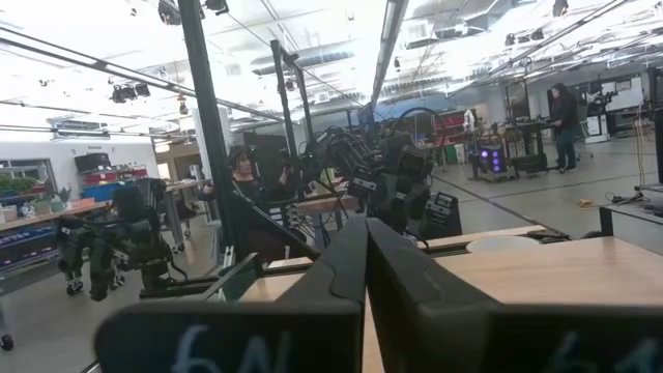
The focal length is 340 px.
What's the distance to the point at (412, 91) from the camera position?
a: 10.83 m
b: 4.93 m
b
Quick sanity check: the point at (46, 103) more than 2 m out from the camera?
a: No
b: Yes
b
Along the viewing direction, how far away is the point at (411, 68)?
a: 1.23 m
b: 3.08 m
c: 1.95 m
d: 4.87 m
d
If I drew a straight line from the point at (46, 103) to the point at (467, 169), how long would it be?
a: 1.47 m
b: 2.90 m
c: 5.74 m
d: 11.36 m
c
Would the point at (56, 112) be more than 2 m from the camera in this shot?
a: No
b: Yes
b
From the camera, how far is the point at (542, 254)?
a: 0.75 m
b: 0.36 m
b
Find the distance between the point at (576, 44) and the camera.
a: 2.44 m
b: 4.60 m
c: 1.29 m
d: 8.70 m
b
